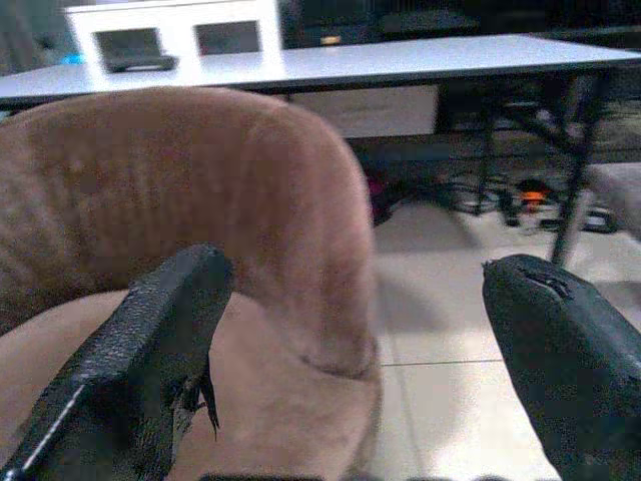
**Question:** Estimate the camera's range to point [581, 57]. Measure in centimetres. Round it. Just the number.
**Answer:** 90

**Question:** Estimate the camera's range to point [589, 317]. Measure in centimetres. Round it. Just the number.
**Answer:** 7

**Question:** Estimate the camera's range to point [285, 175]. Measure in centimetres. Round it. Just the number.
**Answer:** 64

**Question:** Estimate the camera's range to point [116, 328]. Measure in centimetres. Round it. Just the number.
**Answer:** 6

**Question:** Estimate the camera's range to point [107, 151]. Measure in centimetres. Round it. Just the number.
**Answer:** 76

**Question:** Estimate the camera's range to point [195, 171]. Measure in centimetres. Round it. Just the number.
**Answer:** 74

